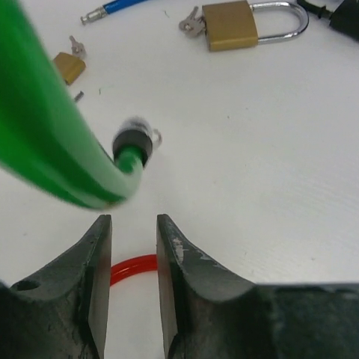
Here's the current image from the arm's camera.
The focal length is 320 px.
Q: can u tell if the small brass padlock seen at (68,67) is left or right of gripper
A: left
Q: How much more must the gripper move forward for its fingers to be level with the key seen at (76,46)? I need it in millimeters. Leave out the unit.
A: 283
Q: What's the horizontal offset of the key seen at (76,46) from the tool tip in this view? I need it in millimeters. Leave out the unit. Positive means right.
A: -70
Q: Please report the distance between the lens and the small brass padlock seen at (68,67). I need it in millimeters. Leave out the unit.
A: 357
